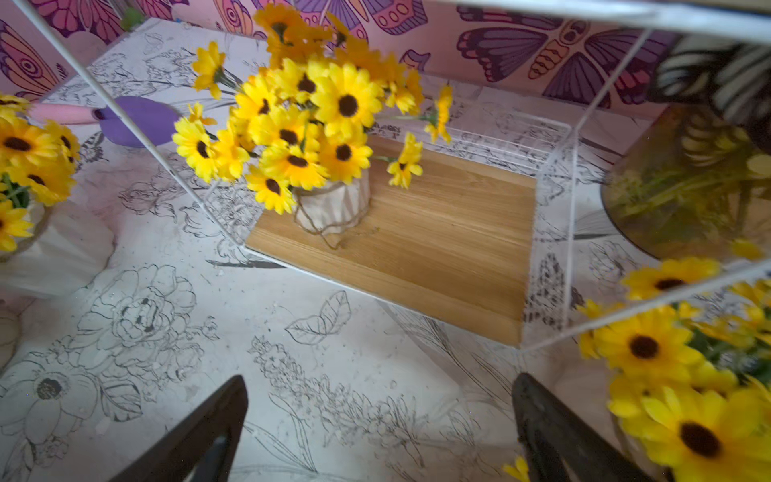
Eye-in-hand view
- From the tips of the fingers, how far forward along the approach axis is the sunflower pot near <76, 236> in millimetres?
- about 169 mm
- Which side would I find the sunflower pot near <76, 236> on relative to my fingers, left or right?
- left
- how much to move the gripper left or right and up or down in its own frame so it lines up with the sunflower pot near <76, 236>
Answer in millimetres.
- 296 mm left, then 30 mm down
